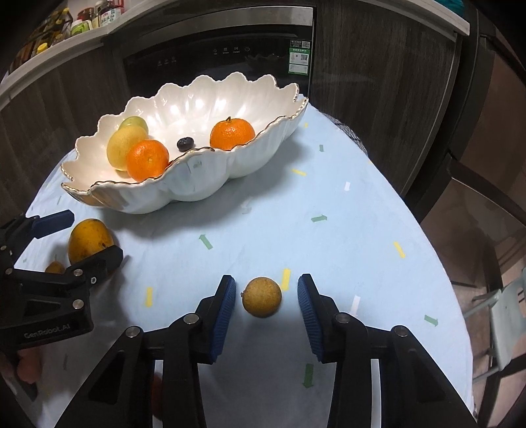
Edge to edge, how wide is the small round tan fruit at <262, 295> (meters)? Around 0.021 metres across.
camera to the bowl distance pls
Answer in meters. The bowl sits about 0.263 metres away.
